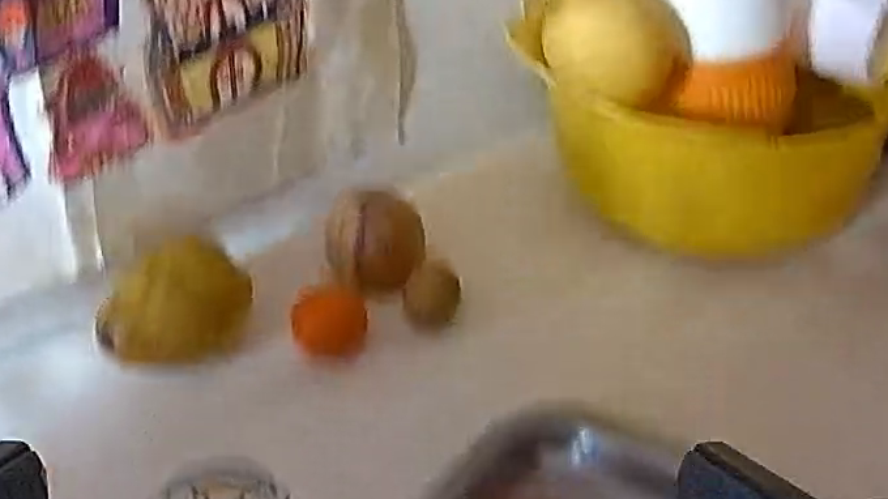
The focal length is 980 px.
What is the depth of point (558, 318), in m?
0.452
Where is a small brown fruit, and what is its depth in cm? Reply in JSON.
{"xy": [375, 231], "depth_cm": 46.3}
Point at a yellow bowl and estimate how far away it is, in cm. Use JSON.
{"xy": [679, 184], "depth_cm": 42.7}
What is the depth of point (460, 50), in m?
0.534
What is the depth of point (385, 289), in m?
0.470
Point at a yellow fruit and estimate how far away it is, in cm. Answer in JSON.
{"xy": [614, 43], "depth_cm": 40.3}
